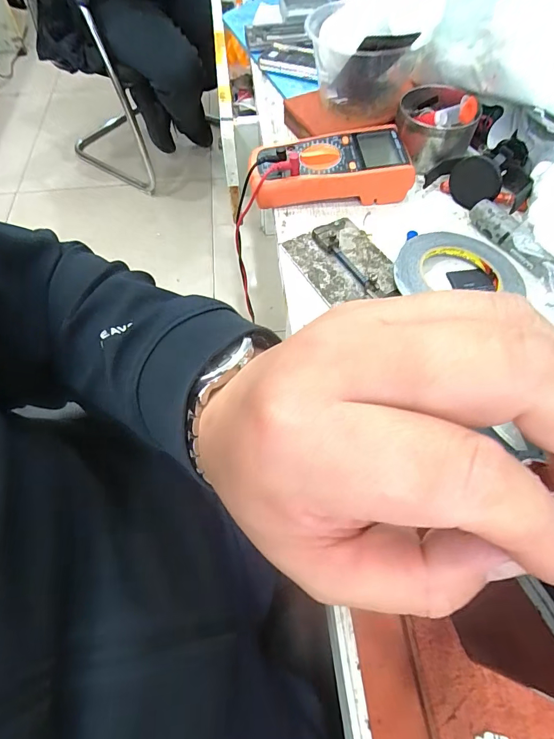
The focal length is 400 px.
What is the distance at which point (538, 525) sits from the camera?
0.304 ft

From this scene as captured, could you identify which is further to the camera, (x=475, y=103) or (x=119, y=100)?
(x=119, y=100)

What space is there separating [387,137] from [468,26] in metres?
0.161

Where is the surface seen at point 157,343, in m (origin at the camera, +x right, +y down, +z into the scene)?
(-0.059, -0.013, 0.200)

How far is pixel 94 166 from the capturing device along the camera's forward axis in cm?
184.6

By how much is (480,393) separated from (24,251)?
282 mm

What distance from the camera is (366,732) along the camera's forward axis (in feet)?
0.797

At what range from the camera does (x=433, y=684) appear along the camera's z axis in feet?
0.749

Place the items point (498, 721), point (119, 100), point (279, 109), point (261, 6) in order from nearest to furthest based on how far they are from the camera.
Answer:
point (498, 721) → point (279, 109) → point (261, 6) → point (119, 100)

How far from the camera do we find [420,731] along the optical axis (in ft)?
0.779

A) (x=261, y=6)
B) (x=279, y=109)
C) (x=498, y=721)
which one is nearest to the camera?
(x=498, y=721)

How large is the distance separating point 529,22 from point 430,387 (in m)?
0.497

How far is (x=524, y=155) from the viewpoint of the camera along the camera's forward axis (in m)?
0.461

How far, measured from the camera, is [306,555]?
123 millimetres

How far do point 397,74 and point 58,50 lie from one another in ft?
4.728

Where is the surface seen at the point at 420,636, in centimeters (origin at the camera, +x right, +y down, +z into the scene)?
(8.4, 15.6, 23.8)

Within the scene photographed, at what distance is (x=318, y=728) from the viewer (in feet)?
1.347

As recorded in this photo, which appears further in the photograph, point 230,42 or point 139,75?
point 139,75

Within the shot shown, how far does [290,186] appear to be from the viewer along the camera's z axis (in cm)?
45.5

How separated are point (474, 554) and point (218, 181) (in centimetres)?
191.5

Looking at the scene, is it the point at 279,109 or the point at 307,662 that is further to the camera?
the point at 279,109

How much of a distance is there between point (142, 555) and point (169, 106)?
5.338 feet

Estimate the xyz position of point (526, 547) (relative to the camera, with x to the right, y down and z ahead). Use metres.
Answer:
(0.057, 0.041, 0.094)
